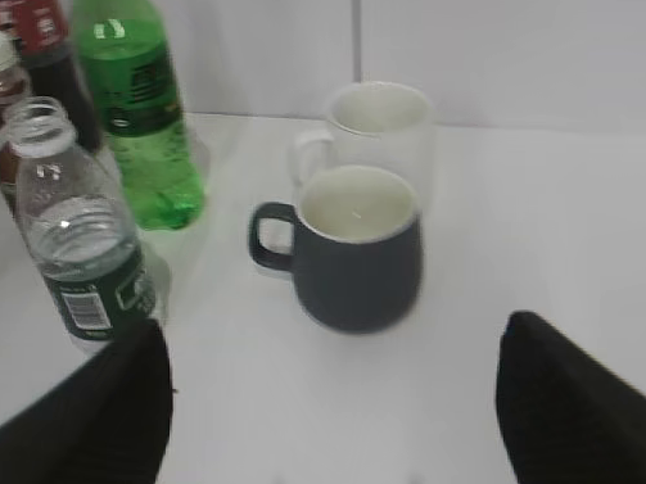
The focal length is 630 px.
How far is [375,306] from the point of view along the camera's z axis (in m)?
0.387

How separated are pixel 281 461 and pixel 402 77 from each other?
0.367 m

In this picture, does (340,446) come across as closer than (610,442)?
No

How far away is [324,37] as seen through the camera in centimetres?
56.4

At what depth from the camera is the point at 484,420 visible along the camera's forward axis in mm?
362

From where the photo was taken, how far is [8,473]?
0.072 meters

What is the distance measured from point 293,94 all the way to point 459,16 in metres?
0.172

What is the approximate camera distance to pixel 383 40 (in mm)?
556

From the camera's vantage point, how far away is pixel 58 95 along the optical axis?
532 millimetres

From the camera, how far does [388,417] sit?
1.200 feet

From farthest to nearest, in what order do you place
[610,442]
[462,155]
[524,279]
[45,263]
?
[462,155] → [524,279] → [45,263] → [610,442]

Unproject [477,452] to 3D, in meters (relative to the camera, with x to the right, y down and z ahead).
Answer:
(0.085, 0.116, 0.349)

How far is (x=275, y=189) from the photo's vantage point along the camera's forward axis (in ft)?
1.745

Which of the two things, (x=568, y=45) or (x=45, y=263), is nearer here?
(x=45, y=263)

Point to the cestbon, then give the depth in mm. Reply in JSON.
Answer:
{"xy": [78, 249], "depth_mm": 343}

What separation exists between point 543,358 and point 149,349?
65 mm

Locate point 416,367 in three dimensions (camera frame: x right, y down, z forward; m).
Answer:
(0.058, 0.078, 0.389)

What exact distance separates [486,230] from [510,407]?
0.375 meters
